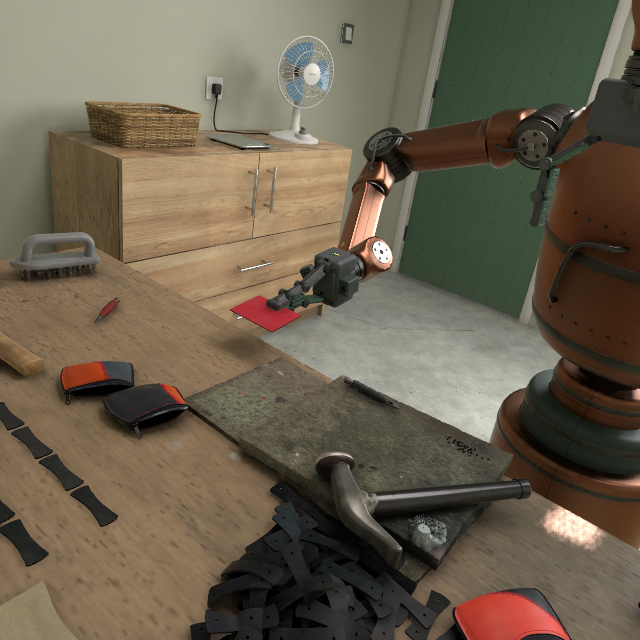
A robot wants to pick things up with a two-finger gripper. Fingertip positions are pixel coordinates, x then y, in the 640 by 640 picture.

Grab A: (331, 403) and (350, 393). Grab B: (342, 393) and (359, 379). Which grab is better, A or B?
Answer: B

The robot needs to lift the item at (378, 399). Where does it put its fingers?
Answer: [[365, 403], [383, 393]]

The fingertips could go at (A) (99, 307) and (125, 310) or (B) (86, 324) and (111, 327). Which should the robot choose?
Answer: A

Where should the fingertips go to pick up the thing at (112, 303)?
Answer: [[98, 308], [121, 311]]

